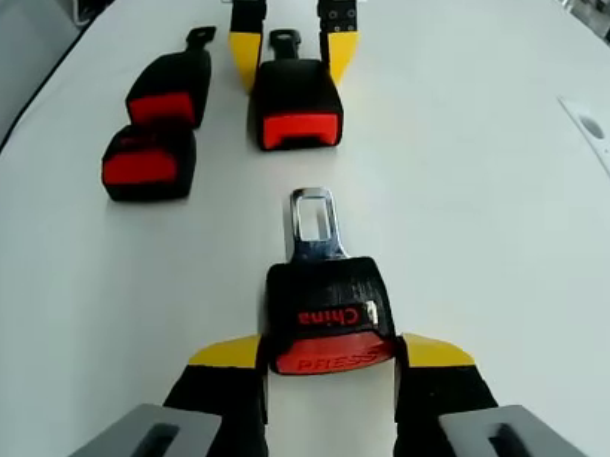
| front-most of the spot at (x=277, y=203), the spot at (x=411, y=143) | the spot at (x=277, y=203) |
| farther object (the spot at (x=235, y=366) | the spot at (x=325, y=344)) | the spot at (x=325, y=344) |
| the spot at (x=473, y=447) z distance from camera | 1.8 inches |
